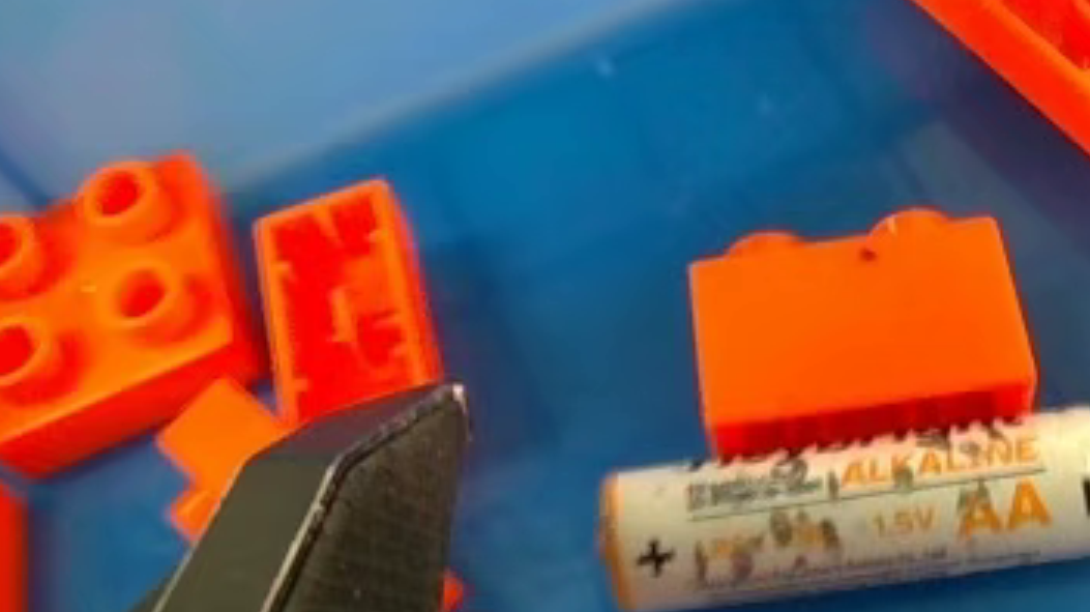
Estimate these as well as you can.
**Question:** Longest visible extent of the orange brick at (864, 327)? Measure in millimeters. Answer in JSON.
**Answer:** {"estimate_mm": 35}

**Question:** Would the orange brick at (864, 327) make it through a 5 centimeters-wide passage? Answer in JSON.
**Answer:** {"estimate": true}

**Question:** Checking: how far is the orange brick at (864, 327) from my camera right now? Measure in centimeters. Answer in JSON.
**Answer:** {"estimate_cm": 13.5}

